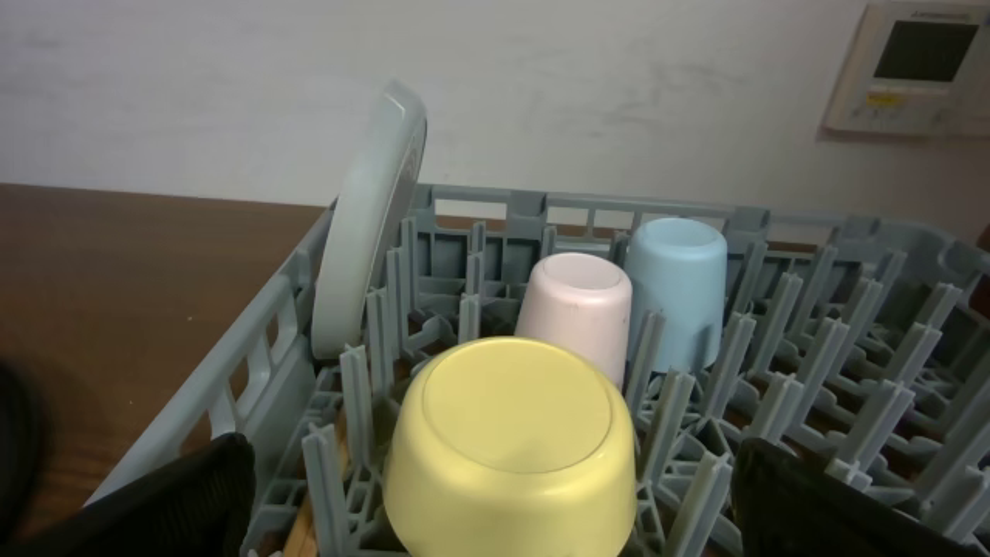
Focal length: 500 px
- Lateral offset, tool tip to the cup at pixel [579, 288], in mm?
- 47 mm right
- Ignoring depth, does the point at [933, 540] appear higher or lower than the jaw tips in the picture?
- lower
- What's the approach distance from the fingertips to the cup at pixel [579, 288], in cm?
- 17.3 cm
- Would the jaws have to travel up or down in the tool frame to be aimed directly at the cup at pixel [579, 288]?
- down
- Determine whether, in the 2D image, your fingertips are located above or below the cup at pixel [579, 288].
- below
